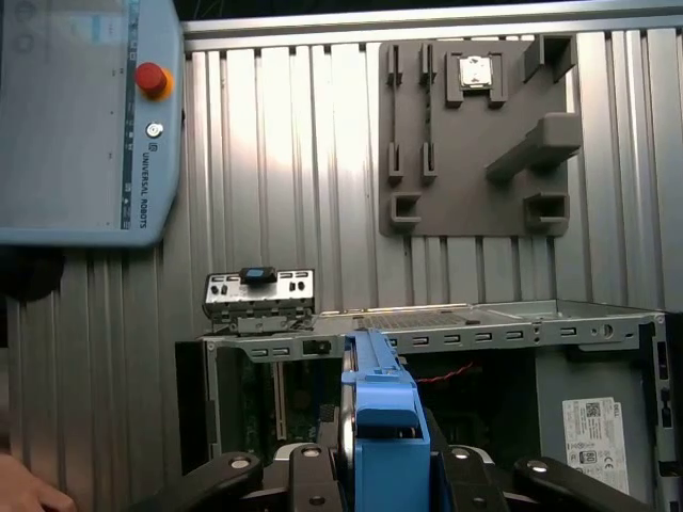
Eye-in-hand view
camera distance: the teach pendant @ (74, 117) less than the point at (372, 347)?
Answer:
no
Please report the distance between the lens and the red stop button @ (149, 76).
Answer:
about 42 centimeters
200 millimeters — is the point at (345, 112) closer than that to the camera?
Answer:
no
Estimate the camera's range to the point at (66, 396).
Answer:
about 47 centimeters
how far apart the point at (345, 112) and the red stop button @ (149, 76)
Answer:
about 21 centimeters
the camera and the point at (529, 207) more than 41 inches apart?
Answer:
no
